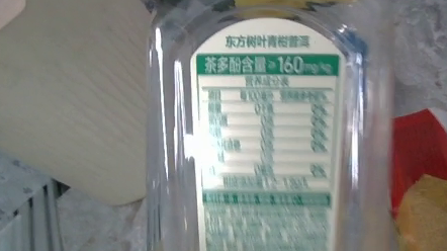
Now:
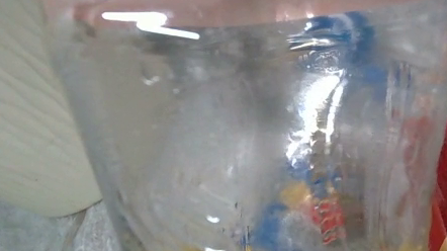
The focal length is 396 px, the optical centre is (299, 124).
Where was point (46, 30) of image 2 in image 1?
[122, 55]
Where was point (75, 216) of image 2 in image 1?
[133, 204]
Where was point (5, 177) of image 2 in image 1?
[85, 167]
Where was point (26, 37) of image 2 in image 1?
[109, 60]
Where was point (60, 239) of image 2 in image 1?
[121, 222]
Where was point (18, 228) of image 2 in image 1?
[87, 215]
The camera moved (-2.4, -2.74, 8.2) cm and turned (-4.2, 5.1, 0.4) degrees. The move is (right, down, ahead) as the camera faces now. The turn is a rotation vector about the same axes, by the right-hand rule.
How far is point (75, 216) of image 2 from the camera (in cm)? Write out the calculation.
Match in image 1: (133, 204)
Lens distortion: small
Without the rotation = (133, 204) rotated by (4.2, -5.1, -0.4) degrees = (93, 178)
Shift in y = 178 - 216 = -38 px
Pixels from centre = 178 - 124 = 54 px
Depth = (focal length * move down - pixels from centre * move ahead) / shift = (396 * (-2.74) - 54 * 8.2) / (-38) = (-1085.04 - 442.8) / (-38) = -1527.84 / (-38) = 40.2 cm
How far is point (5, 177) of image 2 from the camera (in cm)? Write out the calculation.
Match in image 1: (85, 167)
Lens distortion: small
Without the rotation = (85, 167) rotated by (4.2, -5.1, -0.4) degrees = (39, 141)
Shift in y = 141 - 177 = -36 px
Pixels from centre = 141 - 124 = 17 px
Depth = (focal length * move down - pixels from centre * move ahead) / shift = (396 * (-2.74) - 17 * 8.2) / (-36) = (-1085.04 - 139.4) / (-36) = -1224.44 / (-36) = 34.0 cm
